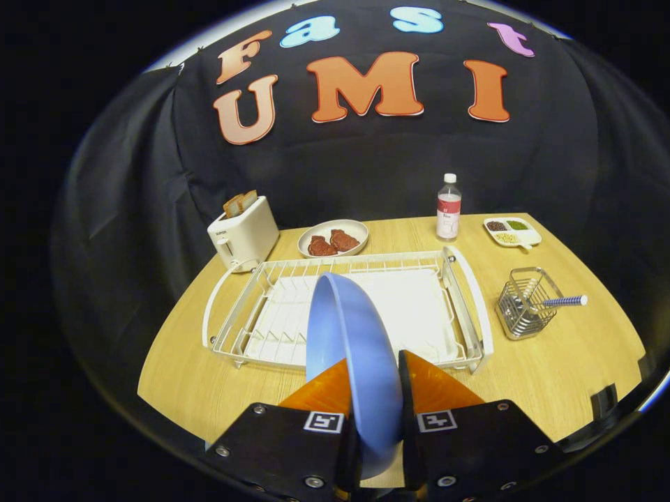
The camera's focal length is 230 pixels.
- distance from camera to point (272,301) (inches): 18
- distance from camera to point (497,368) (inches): 8
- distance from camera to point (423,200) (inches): 28
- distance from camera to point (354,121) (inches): 24
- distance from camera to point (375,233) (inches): 26
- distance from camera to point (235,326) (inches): 16
